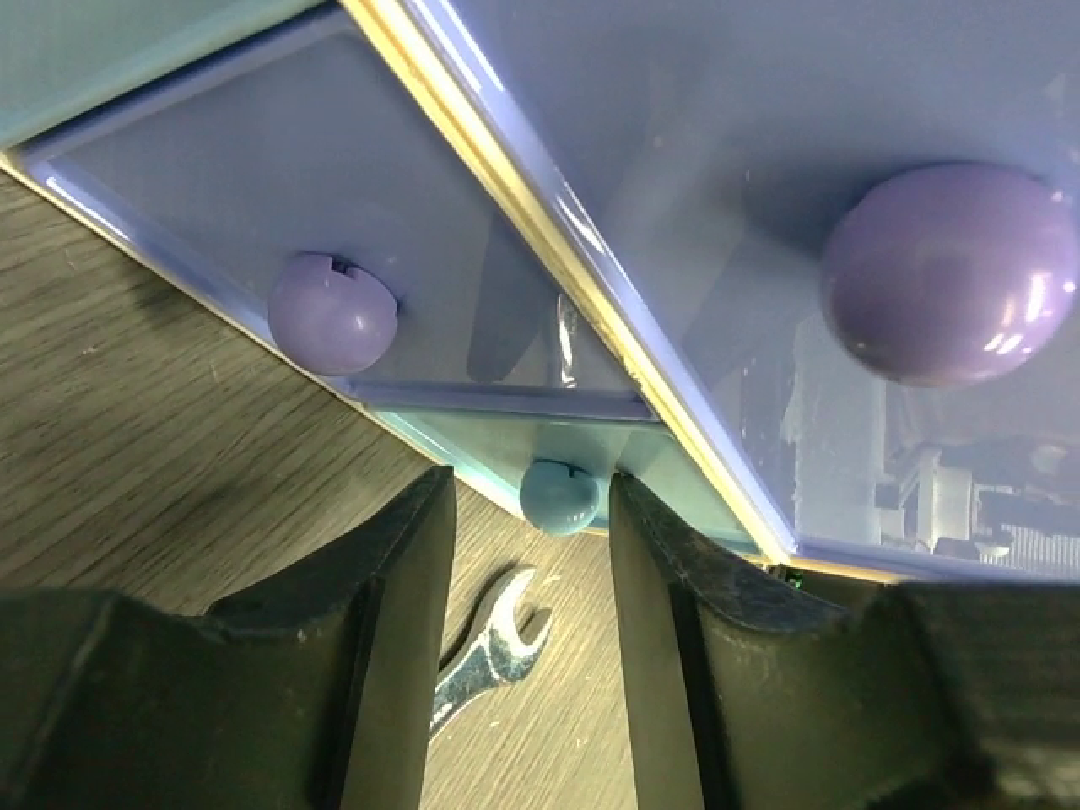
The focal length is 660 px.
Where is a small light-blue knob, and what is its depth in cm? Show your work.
Pixel: (557, 496)
Edge pixels: (521, 482), (597, 514)
Size in pixels = √((597 − 521)² + (514 − 482)²) = 82 px
Real size ≈ 1.8 cm
Depth = focal length × real size ÷ size in pixels = 660 × 1.8 ÷ 82 = 14.5 cm
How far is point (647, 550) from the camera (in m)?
0.098
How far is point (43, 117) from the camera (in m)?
0.083
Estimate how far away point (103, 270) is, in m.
0.109
